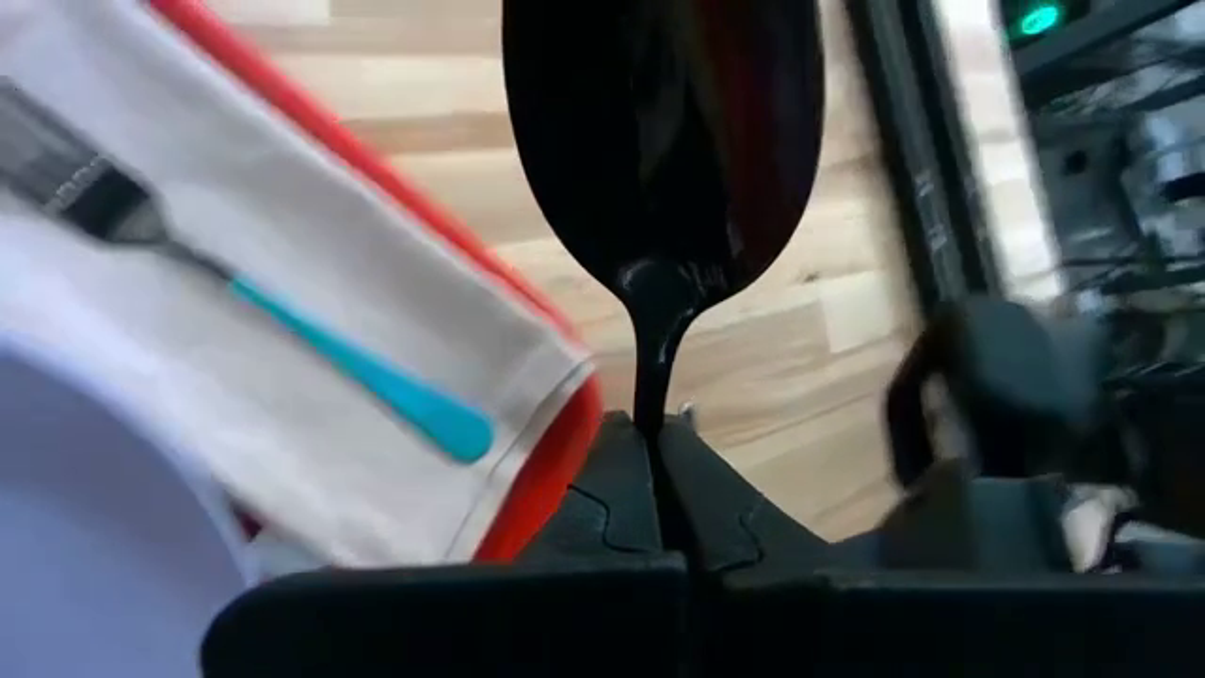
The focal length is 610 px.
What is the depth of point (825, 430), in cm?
34.2
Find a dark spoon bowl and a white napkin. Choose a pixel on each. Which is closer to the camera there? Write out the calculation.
Dark spoon bowl: pixel (667, 87), depth ≈ 9.4 cm
White napkin: pixel (202, 368), depth ≈ 20.1 cm
Depths: 9.4 < 20.1
Answer: dark spoon bowl
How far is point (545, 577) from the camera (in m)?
0.035
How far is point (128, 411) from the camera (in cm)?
16.9
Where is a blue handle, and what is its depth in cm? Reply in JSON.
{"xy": [454, 424], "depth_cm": 23.8}
